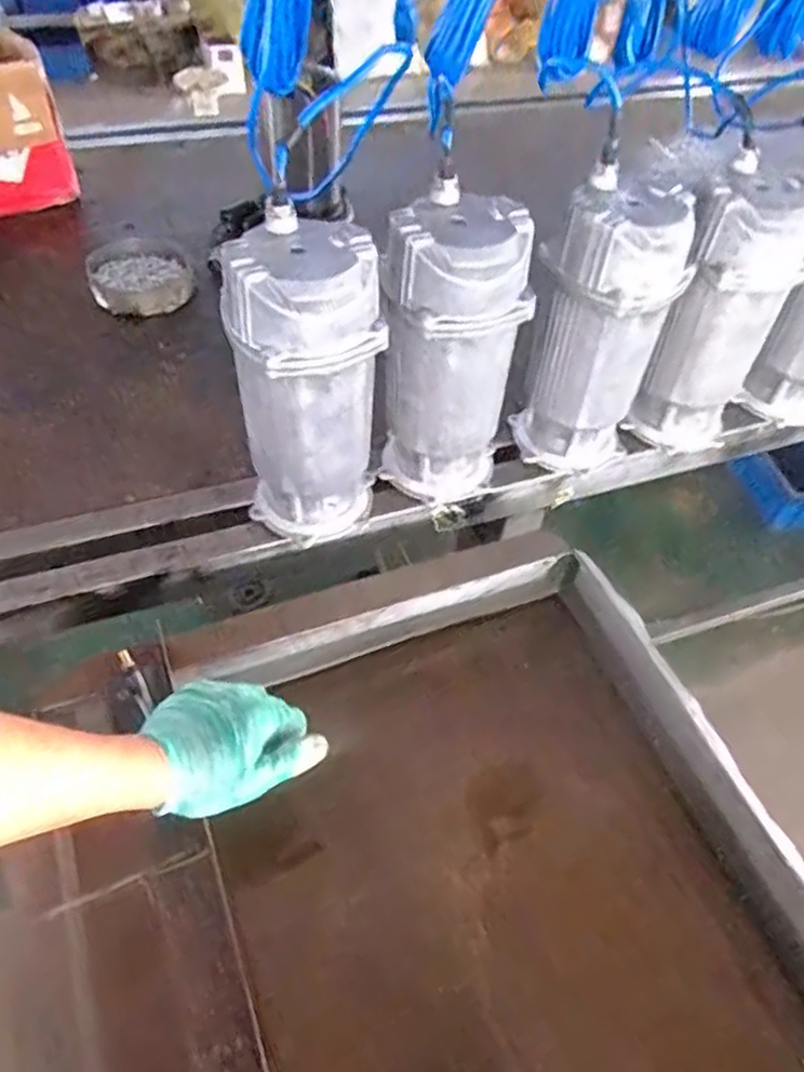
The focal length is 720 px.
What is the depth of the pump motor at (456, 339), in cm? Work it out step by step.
Endpoints: (456, 176), (456, 502)
True size: about 32.7 cm
Size in pixels = 502 - 176 = 326 px
Distance = focal length * true size / size in pixels = 720 * 32.7 / 326 = 72.2 cm
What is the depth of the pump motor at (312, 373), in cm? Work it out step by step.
Endpoints: (288, 204), (331, 535)
True size: about 31.5 cm
Size in pixels = sqrt((331 - 288)^2 + (535 - 204)^2) = 334 px
Distance = focal length * true size / size in pixels = 720 * 31.5 / 334 = 67.9 cm
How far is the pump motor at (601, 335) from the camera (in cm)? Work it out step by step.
Endpoints: (650, 185), (529, 463)
True size: about 32.3 cm
Size in pixels = sqrt((650 - 529)^2 + (463 - 185)^2) = 303 px
Distance = focal length * true size / size in pixels = 720 * 32.3 / 303 = 76.8 cm
